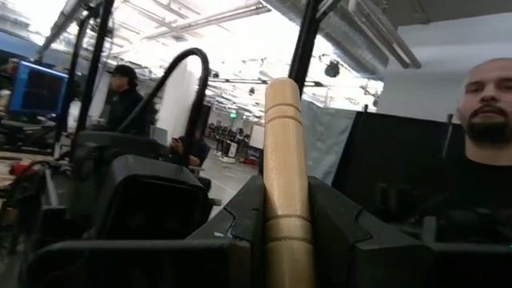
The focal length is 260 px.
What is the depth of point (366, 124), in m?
1.626
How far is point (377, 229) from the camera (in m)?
0.062
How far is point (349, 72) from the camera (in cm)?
387.8
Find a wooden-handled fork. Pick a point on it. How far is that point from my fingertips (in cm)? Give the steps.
Where the fingertips would meet: pixel (281, 191), depth ≈ 11.0 cm
Wooden-handled fork: pixel (285, 160), depth ≈ 9.9 cm
Forward = object depth - fingertip depth = 9.9 - 11.0 = -1.1 cm
Right of the fingertips ≈ 0.0 cm
Down from the fingertips ≈ -1.4 cm
Total distance = √(forward² + right² + down²) = √((-1.1)² + 0.0² + (-1.4)²) = 1.8 cm
